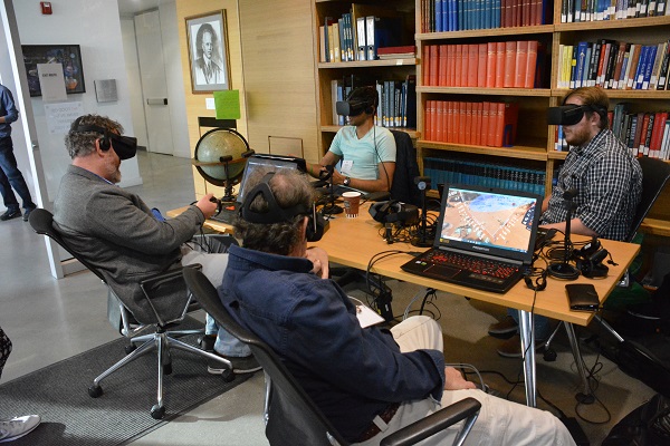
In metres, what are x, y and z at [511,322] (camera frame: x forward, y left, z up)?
(2.93, -0.95, -0.54)

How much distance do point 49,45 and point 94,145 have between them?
3381 mm

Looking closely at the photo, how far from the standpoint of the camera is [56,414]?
2441 millimetres

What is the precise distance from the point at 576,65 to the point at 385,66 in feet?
4.81

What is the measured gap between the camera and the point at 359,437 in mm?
1376

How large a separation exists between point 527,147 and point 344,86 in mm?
1426

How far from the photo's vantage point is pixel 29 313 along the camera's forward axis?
3516mm

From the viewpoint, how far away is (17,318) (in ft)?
11.3

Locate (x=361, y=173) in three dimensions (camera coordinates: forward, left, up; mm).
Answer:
(3449, -167, 316)

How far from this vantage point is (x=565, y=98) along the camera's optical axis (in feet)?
8.64

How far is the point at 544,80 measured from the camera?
3.26 meters

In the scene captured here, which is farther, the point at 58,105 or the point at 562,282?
the point at 58,105

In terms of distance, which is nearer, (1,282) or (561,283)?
(561,283)

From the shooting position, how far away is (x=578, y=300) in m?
1.71

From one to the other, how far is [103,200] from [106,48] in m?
4.70

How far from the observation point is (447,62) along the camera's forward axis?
346 centimetres

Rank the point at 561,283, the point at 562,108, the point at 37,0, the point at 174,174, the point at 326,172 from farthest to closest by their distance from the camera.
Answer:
the point at 174,174, the point at 37,0, the point at 326,172, the point at 562,108, the point at 561,283

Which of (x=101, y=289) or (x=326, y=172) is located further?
(x=101, y=289)

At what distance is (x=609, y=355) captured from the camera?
2.66m

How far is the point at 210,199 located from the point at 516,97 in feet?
7.05

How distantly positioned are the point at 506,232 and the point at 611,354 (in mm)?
1106

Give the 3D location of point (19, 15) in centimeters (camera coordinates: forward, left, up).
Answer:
(385, 224, 148)

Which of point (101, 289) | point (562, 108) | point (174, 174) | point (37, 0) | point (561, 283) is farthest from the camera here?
point (174, 174)
